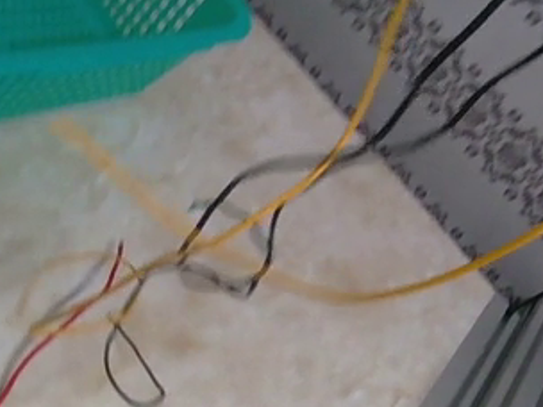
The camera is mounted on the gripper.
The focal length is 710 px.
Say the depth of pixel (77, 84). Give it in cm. about 45.9 cm
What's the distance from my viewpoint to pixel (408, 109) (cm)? about 75.8 cm
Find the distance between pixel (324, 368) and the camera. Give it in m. about 0.508 m
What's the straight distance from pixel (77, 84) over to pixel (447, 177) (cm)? about 43.9 cm
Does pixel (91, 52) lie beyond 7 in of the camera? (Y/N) Y
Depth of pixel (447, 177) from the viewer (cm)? about 76.1 cm
